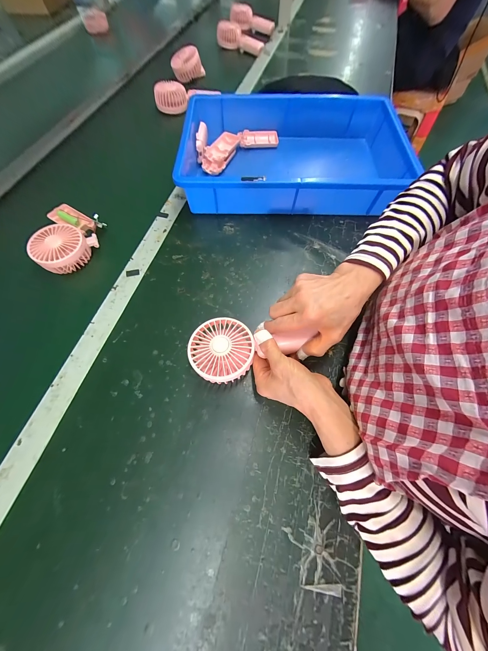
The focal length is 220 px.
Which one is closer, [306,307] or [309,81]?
[306,307]

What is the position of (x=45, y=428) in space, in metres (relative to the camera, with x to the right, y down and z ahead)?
(-0.264, 0.137, 0.296)

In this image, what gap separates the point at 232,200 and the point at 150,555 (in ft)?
1.73

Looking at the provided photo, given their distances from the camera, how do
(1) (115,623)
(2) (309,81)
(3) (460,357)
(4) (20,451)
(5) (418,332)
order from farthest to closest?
(2) (309,81) > (4) (20,451) > (1) (115,623) > (5) (418,332) > (3) (460,357)

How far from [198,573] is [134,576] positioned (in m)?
0.07

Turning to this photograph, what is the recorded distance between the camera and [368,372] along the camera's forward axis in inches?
9.94

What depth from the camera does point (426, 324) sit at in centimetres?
19.1

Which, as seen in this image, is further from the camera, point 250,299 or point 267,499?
point 250,299

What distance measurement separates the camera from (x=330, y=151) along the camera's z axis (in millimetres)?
559

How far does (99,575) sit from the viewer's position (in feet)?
0.79

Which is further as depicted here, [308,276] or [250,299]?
[250,299]

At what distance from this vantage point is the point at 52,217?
45.1cm

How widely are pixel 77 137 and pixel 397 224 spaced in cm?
104.0

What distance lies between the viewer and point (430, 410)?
0.18 m

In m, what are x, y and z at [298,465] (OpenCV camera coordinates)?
(0.070, 0.178, 0.283)

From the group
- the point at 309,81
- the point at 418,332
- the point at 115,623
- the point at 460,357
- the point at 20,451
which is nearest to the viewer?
the point at 460,357

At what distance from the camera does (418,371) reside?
185mm

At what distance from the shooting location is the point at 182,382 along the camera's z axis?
32.1 cm

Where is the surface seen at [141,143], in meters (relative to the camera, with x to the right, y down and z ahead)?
(-0.364, -0.647, 0.793)

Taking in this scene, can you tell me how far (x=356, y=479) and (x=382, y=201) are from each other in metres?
0.46

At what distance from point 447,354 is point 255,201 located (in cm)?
38.2

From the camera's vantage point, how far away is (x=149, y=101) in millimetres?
686

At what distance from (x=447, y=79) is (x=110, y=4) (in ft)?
5.64
